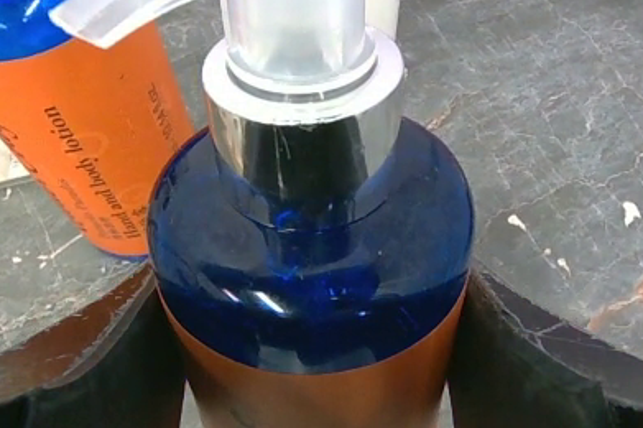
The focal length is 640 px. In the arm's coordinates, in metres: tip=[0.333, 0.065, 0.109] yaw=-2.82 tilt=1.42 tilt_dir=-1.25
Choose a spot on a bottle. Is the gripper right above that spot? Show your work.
Bottle: at (313, 219)
Going straight down, the gripper lands at: (317, 265)
Error right in the image ~ 0.002 m
Error up in the image ~ -0.016 m (as if seen from straight overhead; perspective puts the point's pixel above the landing spot)
Image right, in the arm's axes = (cos(yaw), sin(yaw)) = (cos(-2.82), sin(-2.82)) = (-0.949, -0.316)
Image up, in the arm's axes = (-sin(yaw), cos(yaw)) = (0.316, -0.949)
Move = error right * image right + error up * image up = 0.002 * (-0.949, -0.316) + (-0.016) * (0.316, -0.949) = (-0.007, 0.015) m
New position = tip + move = (0.333, 0.065) + (-0.007, 0.015) = (0.326, 0.080) m
Length of the move = sqrt((-0.007)**2 + 0.015**2) = 0.017 m
Lined up (within 0.02 m)? 0.017 < 0.02, so yes
